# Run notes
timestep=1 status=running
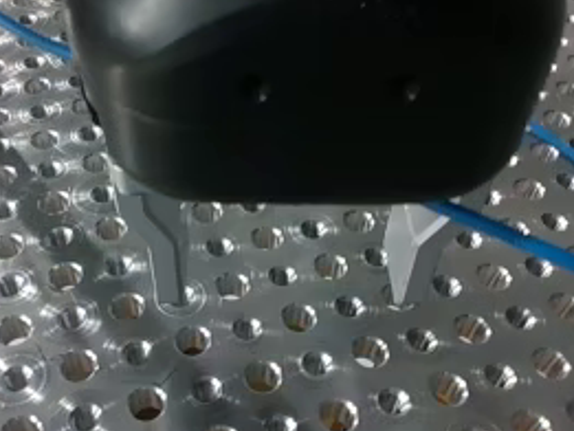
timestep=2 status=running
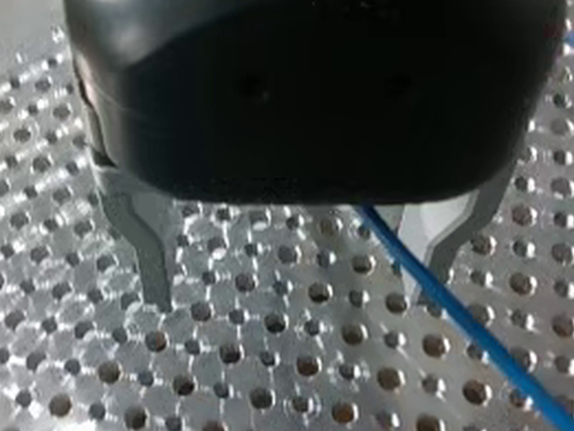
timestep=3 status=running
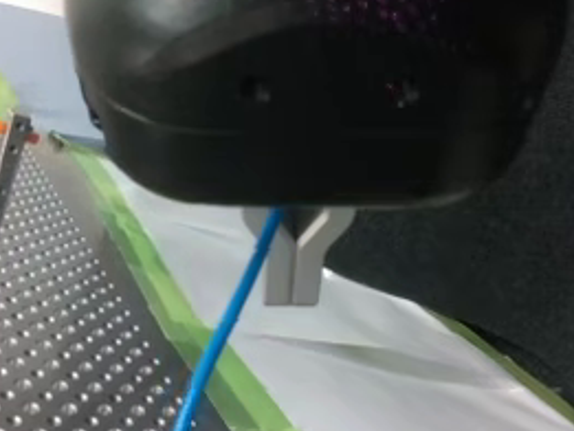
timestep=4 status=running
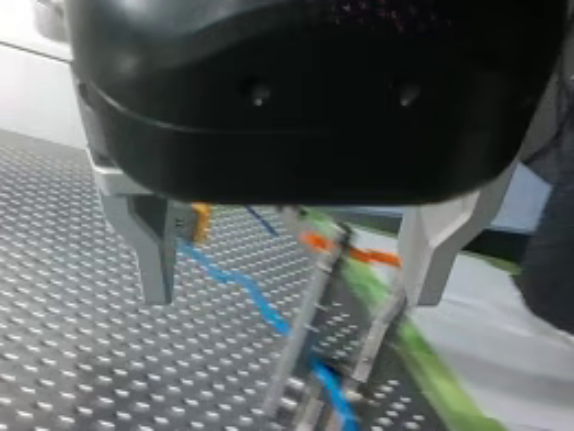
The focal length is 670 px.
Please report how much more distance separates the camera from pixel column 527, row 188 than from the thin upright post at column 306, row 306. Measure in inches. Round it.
39
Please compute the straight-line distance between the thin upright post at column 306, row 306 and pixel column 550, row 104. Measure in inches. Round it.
48
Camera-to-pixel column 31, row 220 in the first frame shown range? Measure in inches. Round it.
7
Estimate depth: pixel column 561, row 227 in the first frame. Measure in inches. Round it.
8
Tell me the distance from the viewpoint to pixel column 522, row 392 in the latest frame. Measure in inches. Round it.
22
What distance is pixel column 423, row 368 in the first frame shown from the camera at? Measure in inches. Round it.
7
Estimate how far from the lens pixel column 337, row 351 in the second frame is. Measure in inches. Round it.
9
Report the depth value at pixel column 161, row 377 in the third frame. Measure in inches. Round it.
16
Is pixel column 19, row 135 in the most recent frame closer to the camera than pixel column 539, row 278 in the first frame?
No
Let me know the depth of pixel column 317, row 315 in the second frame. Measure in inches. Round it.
10
